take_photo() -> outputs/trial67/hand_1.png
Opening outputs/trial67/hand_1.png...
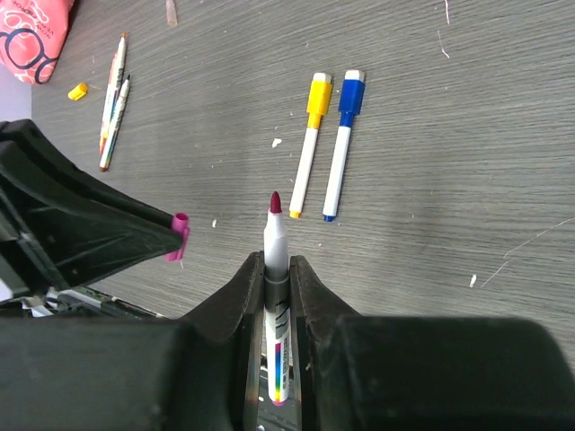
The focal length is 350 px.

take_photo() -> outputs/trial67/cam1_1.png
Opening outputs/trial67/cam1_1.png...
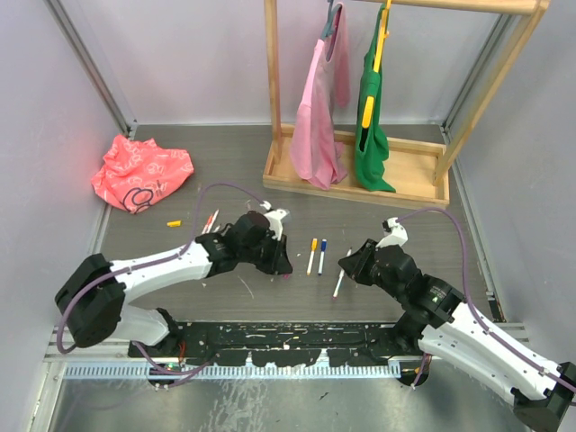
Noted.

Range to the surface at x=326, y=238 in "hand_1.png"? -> 278 mm
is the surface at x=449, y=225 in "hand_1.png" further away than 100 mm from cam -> yes
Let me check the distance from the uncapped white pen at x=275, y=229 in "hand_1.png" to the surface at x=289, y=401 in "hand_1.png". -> 242 mm
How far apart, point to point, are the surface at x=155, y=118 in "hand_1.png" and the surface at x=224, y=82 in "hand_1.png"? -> 116 mm
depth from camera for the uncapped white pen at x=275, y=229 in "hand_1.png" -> 116 mm
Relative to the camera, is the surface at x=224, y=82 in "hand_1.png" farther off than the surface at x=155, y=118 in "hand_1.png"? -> no
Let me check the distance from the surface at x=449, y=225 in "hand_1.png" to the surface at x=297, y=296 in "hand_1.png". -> 165 mm
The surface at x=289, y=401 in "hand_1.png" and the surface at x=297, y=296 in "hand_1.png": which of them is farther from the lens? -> the surface at x=289, y=401 in "hand_1.png"
